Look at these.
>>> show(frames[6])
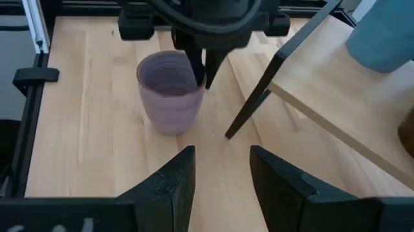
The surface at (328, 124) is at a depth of 209mm.
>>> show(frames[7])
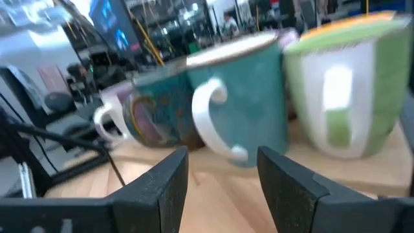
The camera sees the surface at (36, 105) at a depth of 3097mm.
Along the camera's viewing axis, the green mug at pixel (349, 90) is 138mm out.
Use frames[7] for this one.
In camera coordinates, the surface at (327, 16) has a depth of 3167mm.
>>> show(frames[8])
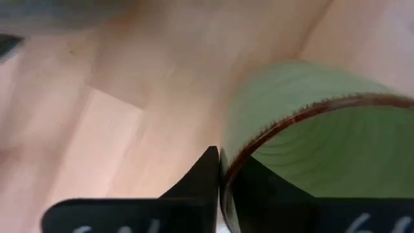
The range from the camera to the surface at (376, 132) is 116mm.
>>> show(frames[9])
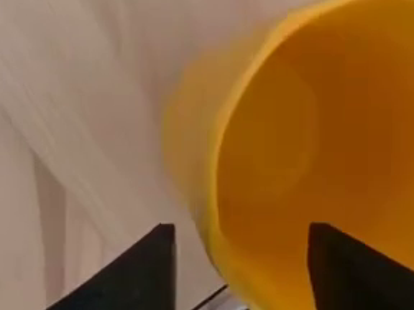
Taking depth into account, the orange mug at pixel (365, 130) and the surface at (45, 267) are 257mm apart.
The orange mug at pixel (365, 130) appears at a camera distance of 173mm.
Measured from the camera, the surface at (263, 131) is 198mm away.
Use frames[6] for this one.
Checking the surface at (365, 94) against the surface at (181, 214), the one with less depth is the surface at (181, 214).
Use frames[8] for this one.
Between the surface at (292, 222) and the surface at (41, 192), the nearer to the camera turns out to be the surface at (292, 222).
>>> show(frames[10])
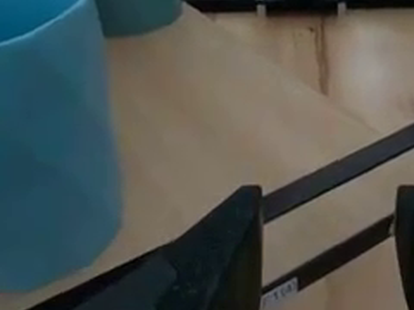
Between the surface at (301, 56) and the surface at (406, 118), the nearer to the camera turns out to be the surface at (406, 118).
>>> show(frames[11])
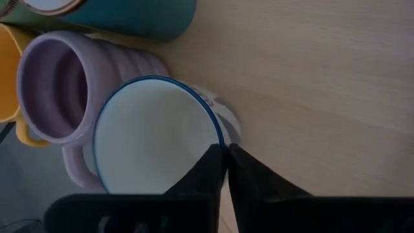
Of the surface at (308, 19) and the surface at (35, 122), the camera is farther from the surface at (308, 19).
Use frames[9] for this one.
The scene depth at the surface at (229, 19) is 198mm.
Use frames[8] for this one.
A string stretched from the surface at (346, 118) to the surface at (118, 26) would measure 164mm.
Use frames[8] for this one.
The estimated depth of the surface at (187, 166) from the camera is 188mm.
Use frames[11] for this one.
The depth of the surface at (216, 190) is 63mm.
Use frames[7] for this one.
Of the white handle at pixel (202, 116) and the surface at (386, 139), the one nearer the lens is the white handle at pixel (202, 116).
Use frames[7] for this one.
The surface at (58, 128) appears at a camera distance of 1026mm.
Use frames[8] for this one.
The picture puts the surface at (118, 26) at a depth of 147mm.
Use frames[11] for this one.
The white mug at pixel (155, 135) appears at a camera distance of 151mm.
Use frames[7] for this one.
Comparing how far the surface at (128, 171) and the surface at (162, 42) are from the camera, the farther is the surface at (162, 42).
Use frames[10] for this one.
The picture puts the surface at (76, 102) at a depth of 184mm.
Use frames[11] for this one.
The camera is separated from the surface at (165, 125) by 155mm.
